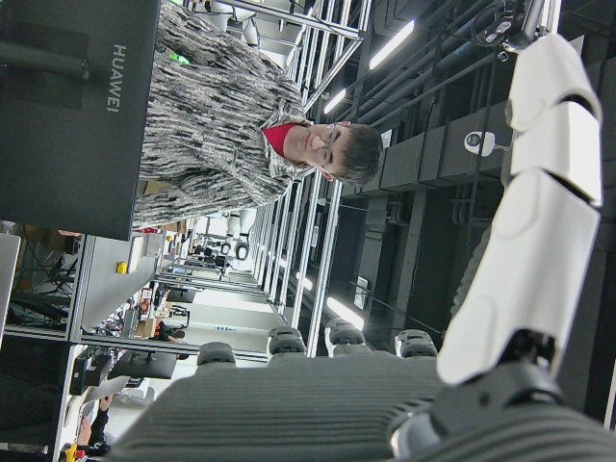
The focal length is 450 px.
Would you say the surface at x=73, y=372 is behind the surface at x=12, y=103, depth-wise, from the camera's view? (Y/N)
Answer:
Y
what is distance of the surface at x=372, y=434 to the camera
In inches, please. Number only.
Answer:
3.9
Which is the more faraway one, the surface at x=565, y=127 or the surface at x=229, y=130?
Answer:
surface at x=229, y=130
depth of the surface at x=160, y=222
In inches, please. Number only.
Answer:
51.2
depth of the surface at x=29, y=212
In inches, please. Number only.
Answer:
29.8
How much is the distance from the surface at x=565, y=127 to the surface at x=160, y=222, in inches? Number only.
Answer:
50.4
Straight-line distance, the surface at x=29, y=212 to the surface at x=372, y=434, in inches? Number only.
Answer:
32.5
